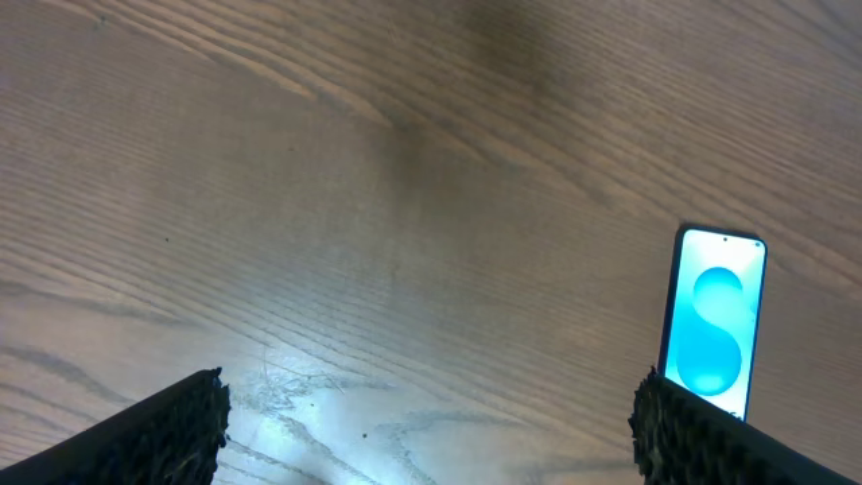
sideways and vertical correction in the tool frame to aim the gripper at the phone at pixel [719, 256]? 8.9 inches right / 3.5 inches down
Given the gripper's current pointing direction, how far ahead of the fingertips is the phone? 9.3 inches
